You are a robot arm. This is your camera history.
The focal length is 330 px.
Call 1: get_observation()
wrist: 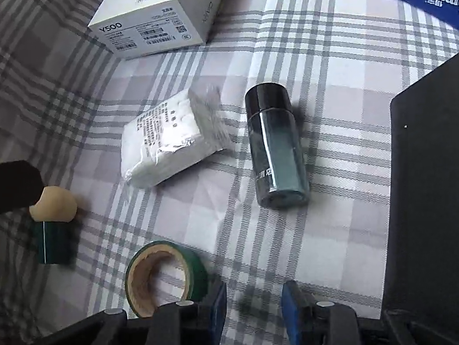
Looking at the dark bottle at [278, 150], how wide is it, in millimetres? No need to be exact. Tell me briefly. Probably around 27 millimeters.
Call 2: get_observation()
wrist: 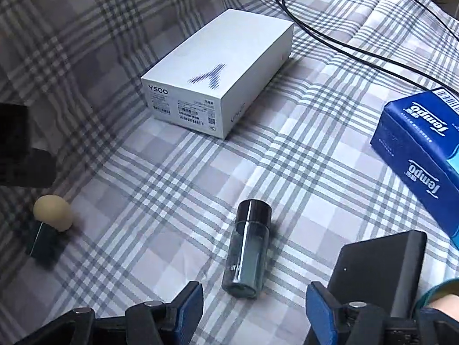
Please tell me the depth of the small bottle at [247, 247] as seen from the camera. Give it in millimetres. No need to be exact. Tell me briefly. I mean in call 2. Roughly 227 millimeters.
